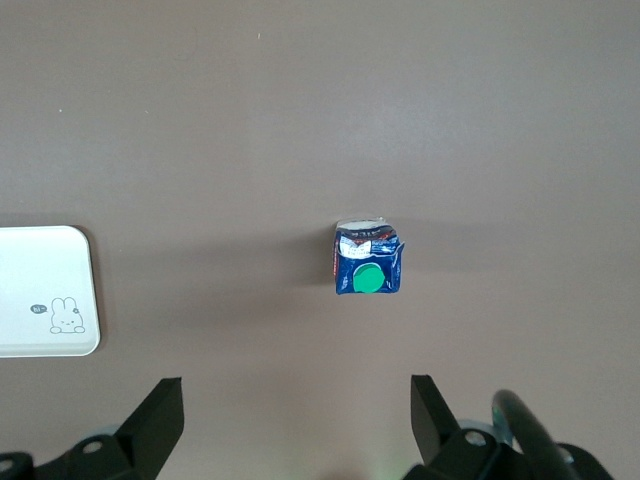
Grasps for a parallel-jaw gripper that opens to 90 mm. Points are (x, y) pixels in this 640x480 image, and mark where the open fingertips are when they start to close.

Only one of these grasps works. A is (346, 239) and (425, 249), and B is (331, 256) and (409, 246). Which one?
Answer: B

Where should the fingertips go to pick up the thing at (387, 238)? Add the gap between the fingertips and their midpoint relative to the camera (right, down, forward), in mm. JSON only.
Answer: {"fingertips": [[328, 263], [409, 261]], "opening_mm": 90, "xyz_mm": [52, 23, 436]}

